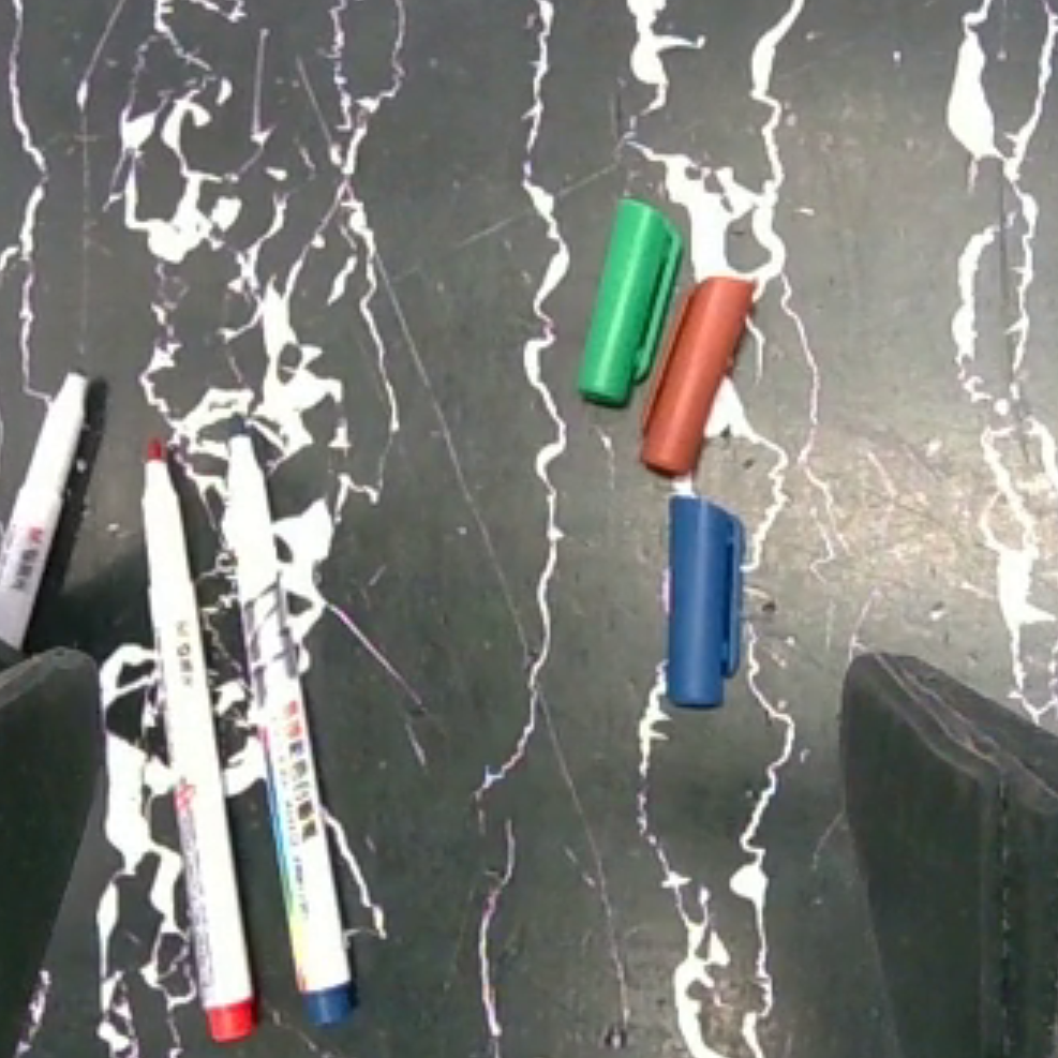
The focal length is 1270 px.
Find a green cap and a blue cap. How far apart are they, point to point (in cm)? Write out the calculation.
Green cap: at (644, 255), depth ≈ 26.3 cm
Blue cap: at (709, 538), depth ≈ 25.4 cm
Offset in the image plane ≈ 6.0 cm
Depth offset = 26.3 - 25.4 = 0.9 cm
Straight-line distance = √(offset in the image plane² + depth offset²) = √(6.0² + 0.9²) = 6.1 cm
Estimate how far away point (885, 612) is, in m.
0.254
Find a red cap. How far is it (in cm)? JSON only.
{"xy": [229, 1021], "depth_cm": 26.9}
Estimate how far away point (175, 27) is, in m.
0.310
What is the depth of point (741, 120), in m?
0.272
